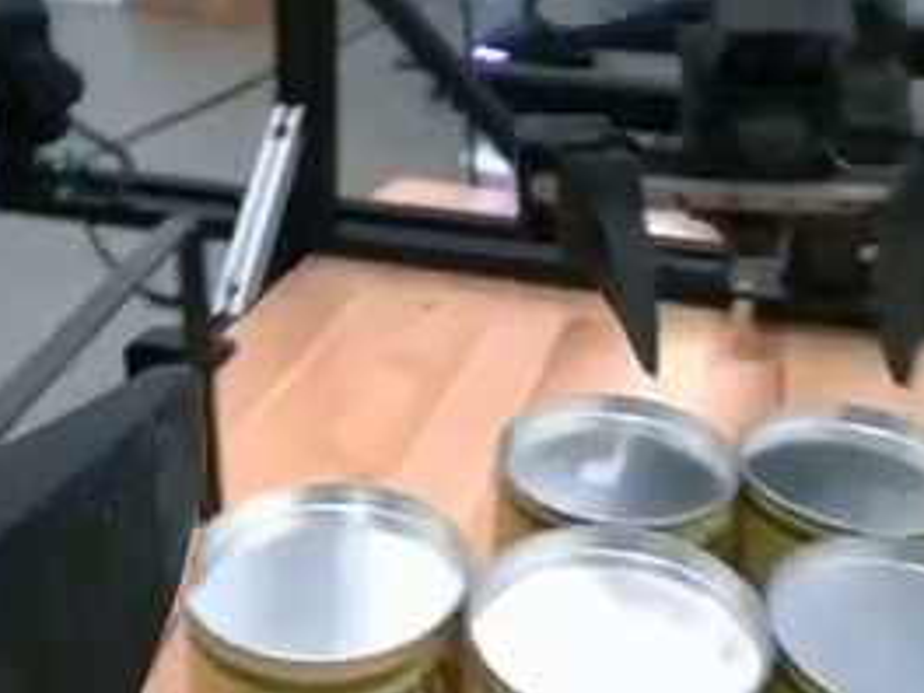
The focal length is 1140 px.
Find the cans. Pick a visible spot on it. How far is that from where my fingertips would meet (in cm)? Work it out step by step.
Where the fingertips would meet: at (616, 408), depth ≈ 10.9 cm
Cans: at (621, 659), depth ≈ 24.6 cm
Ahead = object depth - fingertip depth = 24.6 - 10.9 = 13.7 cm
Right of the fingertips ≈ 1.4 cm
Down from the fingertips ≈ 7.8 cm
Straight-line distance = √(ahead² + right² + down²) = √(13.7² + 1.4² + 7.8²) = 15.8 cm
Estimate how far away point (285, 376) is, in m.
0.650
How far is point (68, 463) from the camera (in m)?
0.083
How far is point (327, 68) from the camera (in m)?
0.789
